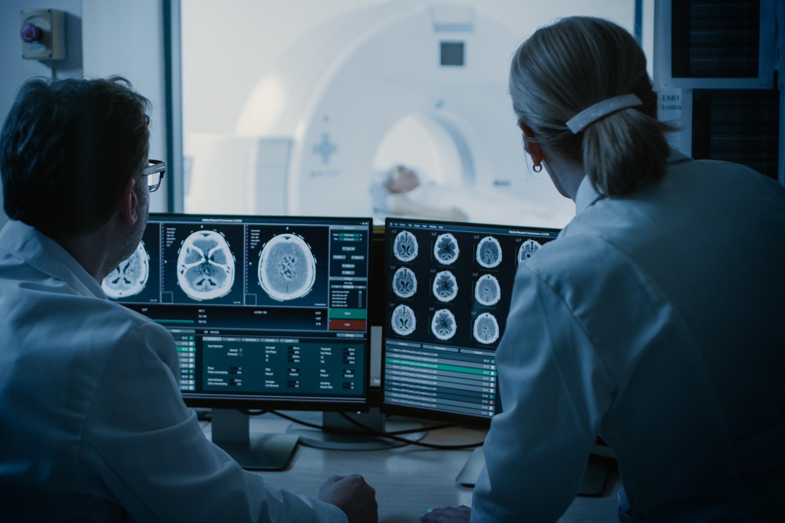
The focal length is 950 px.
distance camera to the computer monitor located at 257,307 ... 1.50m
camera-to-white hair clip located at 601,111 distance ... 1.11m
